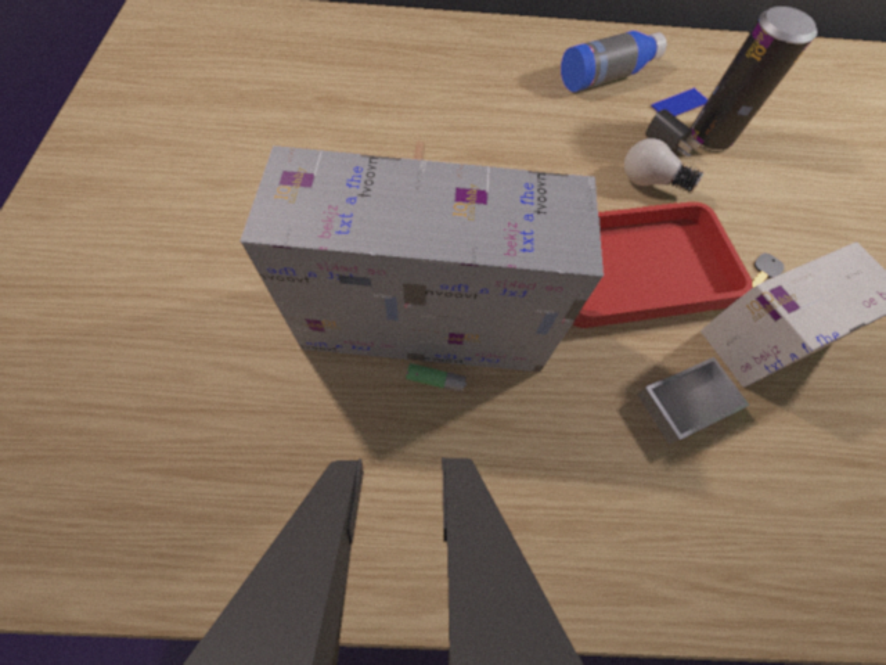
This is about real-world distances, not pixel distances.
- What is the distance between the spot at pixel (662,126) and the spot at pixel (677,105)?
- Approx. 8.5 centimetres.
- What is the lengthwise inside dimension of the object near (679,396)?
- Approx. 6.7 centimetres.
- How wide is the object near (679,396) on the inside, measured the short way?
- Approx. 4.2 centimetres.
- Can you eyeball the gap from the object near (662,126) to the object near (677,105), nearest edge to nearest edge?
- Approx. 2.6 centimetres.
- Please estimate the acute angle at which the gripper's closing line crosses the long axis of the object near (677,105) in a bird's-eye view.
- Approx. 28°.
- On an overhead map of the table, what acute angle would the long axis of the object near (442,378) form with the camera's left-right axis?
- Approx. 13°.
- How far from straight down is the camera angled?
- Approx. 26°.
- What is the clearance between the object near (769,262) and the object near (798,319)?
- Approx. 1.5 centimetres.
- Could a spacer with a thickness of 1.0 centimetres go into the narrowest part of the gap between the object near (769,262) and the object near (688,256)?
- Yes.
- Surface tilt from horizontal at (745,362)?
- Approx. 90°.
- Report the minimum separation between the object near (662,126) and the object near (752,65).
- Approx. 2.4 centimetres.
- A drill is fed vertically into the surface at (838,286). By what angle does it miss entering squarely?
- Approx. 0°.
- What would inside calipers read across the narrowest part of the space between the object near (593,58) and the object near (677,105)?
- Approx. 4.6 centimetres.
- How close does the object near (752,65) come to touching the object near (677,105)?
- Approx. 2.0 centimetres.
